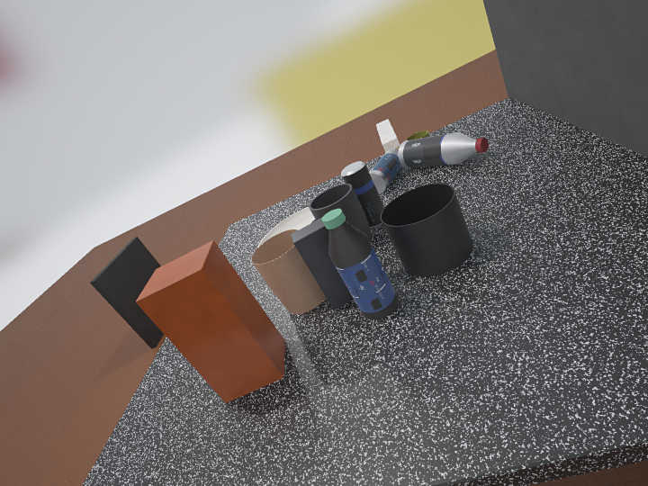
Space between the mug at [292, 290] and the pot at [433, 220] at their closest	12.7 cm
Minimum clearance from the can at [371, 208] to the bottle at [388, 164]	10.5 cm
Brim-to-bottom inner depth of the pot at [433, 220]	9.0 cm
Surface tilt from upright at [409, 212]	0°
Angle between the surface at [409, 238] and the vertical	0°
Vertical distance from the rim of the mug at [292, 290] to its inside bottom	11.4 cm
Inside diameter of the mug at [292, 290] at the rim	9.6 cm
